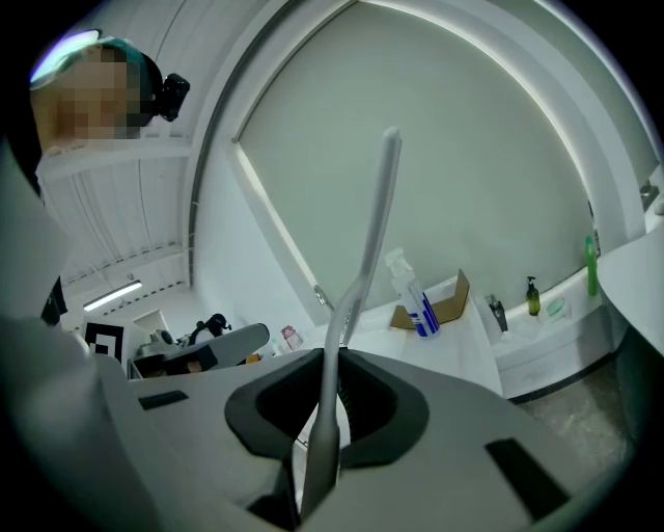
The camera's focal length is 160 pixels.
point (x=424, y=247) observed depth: 643 millimeters.
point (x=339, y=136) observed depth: 679 millimeters.
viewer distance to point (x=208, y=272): 1947 millimeters.
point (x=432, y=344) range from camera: 324 millimeters.
